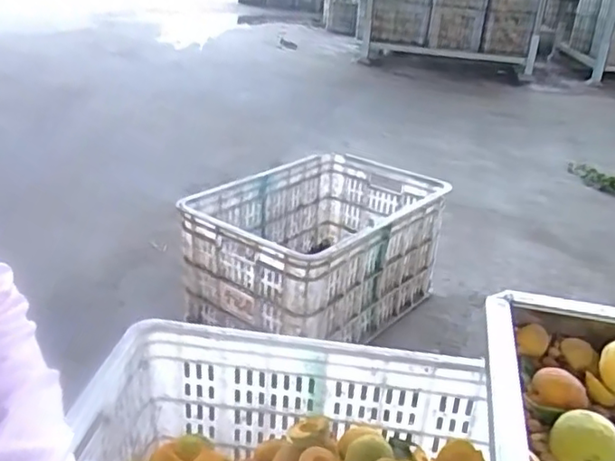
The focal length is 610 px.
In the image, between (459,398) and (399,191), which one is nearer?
(459,398)

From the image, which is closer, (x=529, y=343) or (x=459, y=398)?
(x=529, y=343)

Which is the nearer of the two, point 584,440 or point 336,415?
point 584,440

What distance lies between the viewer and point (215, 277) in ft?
4.07

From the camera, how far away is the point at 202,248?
1230 millimetres

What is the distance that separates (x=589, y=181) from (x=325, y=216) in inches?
51.65

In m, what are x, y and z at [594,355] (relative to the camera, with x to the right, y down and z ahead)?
(0.265, 0.115, 0.561)

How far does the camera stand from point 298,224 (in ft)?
5.20

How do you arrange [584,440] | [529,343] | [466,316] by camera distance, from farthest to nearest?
[466,316] > [529,343] > [584,440]

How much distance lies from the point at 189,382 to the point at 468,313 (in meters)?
0.81

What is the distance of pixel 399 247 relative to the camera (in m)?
1.33

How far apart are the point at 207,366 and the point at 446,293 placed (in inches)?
34.80

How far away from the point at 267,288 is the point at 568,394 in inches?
27.66

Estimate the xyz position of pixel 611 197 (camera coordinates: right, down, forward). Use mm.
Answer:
(1120, -121, 2238)

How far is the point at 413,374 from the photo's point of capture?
810mm

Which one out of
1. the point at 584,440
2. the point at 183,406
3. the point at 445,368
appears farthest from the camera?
the point at 183,406

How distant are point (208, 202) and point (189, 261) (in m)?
0.13

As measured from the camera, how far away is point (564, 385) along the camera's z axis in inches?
20.01

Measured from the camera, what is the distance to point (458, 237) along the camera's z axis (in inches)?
72.02

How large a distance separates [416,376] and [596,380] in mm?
312

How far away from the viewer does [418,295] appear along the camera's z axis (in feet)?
4.85

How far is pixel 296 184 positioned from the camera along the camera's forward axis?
153.1cm

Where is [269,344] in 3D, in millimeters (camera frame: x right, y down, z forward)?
(-52, 155, 825)
